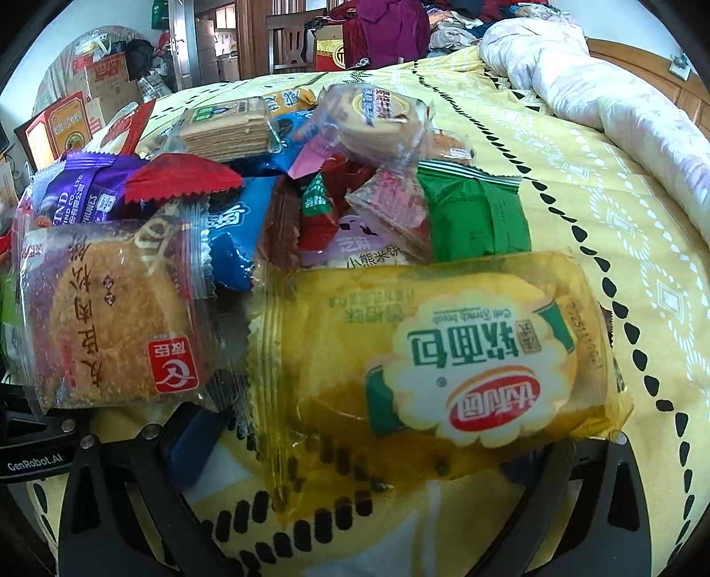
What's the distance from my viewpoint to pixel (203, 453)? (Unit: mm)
67 millimeters
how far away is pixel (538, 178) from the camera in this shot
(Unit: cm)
21.3 centimeters
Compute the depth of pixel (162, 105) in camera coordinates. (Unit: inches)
23.5 inches
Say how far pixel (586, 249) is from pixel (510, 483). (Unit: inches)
7.0 inches
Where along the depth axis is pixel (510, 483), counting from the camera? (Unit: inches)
2.5 inches
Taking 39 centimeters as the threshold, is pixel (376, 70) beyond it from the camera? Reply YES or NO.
YES
